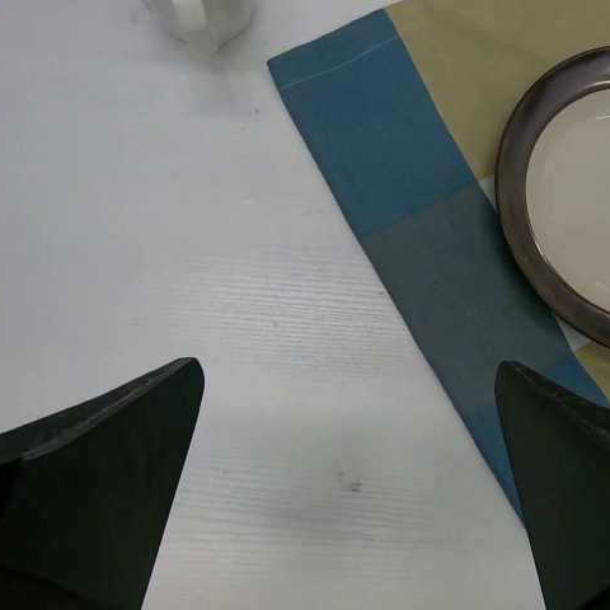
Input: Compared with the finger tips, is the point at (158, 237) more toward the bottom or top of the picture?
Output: top
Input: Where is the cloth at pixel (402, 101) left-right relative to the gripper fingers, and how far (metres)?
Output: right by 0.029 meters
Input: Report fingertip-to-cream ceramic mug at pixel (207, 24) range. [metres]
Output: 0.284 meters
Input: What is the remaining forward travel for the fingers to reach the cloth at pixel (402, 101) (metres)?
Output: 0.264 meters
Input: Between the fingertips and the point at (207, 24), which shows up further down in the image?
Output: the fingertips
